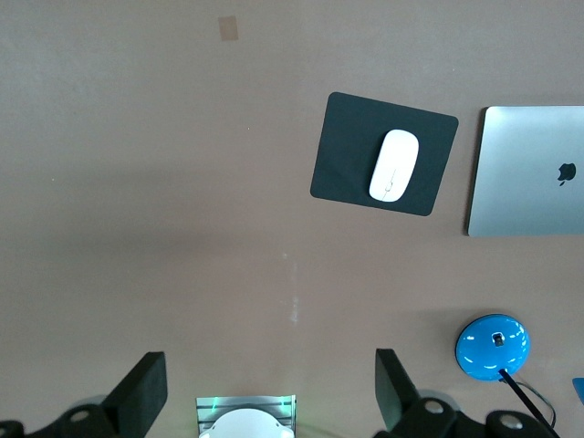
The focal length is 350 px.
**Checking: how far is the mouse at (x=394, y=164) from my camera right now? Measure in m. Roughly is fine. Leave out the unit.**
0.54

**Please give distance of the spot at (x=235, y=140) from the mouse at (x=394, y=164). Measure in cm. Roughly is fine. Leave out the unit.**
24

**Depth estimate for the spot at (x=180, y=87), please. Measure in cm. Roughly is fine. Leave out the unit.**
51

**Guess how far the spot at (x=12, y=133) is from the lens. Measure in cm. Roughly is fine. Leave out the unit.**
52

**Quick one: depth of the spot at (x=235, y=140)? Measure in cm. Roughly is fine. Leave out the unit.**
54

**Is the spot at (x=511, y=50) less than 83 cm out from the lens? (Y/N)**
Y

